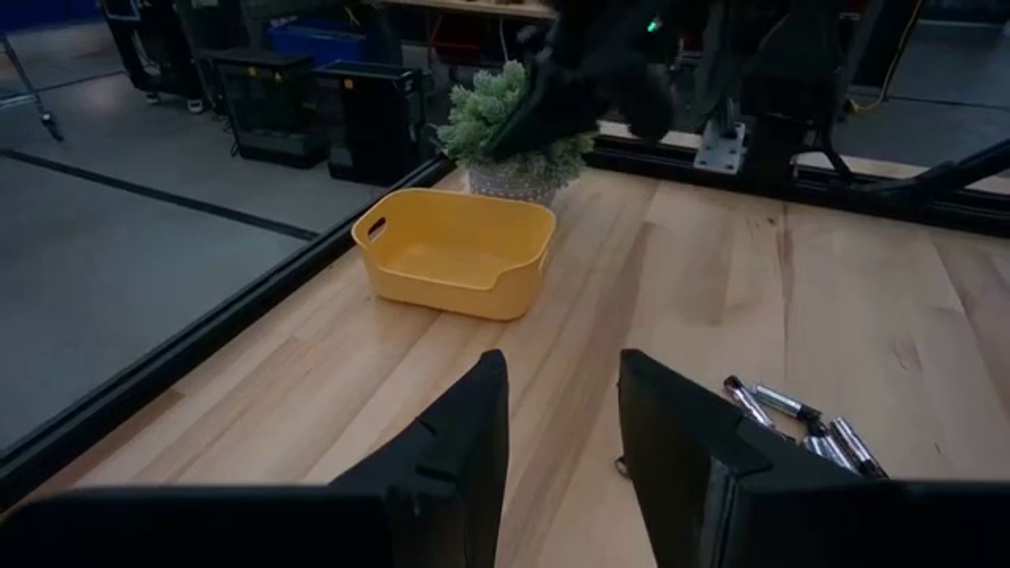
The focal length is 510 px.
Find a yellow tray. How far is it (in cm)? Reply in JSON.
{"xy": [453, 245], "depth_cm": 47.9}
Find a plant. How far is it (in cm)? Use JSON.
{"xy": [548, 166], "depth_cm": 47.7}
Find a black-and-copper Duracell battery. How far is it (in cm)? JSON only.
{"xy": [769, 396], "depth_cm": 33.7}
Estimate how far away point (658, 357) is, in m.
0.375
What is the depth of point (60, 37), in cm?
385.1
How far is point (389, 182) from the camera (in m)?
2.549
